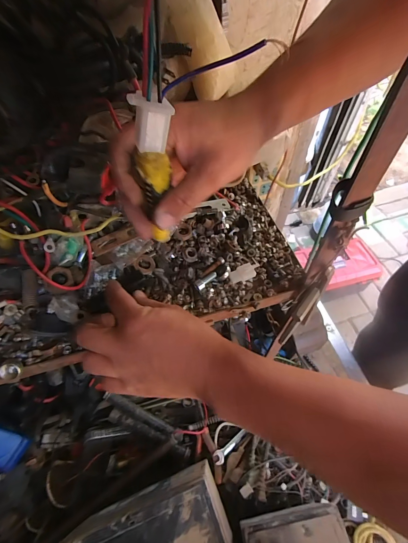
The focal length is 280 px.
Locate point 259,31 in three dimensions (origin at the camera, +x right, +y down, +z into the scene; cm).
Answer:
(8.5, -36.4, 42.2)

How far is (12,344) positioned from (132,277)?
0.470 feet

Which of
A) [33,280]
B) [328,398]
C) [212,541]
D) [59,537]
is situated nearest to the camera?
[328,398]

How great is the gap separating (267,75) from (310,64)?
0.113 feet

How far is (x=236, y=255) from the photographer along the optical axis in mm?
341

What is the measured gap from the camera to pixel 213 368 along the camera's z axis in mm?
214

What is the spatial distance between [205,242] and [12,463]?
1.711ft

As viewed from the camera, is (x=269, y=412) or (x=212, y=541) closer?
(x=269, y=412)

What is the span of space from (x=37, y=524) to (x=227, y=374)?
1.938 ft

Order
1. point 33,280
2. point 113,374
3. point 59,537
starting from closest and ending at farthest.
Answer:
point 113,374 → point 33,280 → point 59,537

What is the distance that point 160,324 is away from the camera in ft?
0.755

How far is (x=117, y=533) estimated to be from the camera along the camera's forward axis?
0.375 meters

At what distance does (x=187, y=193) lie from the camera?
0.204m

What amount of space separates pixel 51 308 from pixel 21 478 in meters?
0.465

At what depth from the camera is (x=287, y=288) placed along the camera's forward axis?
0.325m

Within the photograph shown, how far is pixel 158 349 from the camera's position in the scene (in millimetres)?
222

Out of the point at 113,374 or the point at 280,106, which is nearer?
the point at 280,106

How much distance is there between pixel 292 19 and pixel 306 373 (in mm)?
516

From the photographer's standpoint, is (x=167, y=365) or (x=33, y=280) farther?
(x=33, y=280)

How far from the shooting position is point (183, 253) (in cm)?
33.4

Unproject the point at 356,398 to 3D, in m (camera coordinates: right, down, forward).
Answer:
(0.097, 0.081, 0.178)

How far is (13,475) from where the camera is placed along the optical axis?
51.7 cm

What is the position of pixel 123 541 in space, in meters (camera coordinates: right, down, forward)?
(-0.108, 0.362, 0.372)
